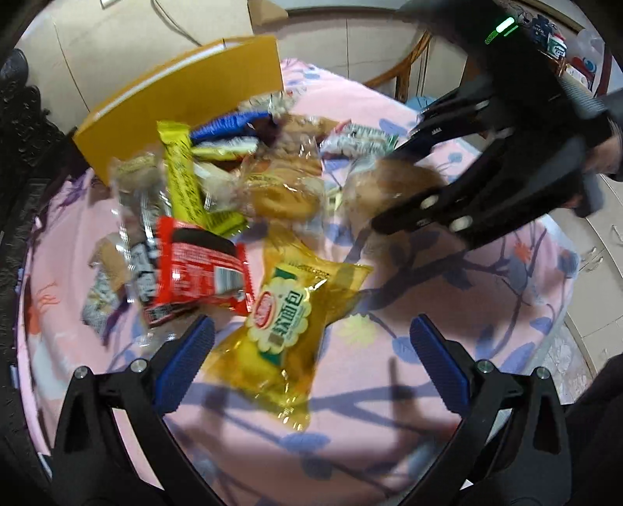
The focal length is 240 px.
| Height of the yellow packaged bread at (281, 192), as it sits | 4.8 centimetres. |
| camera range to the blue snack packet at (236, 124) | 21.5 centimetres. |
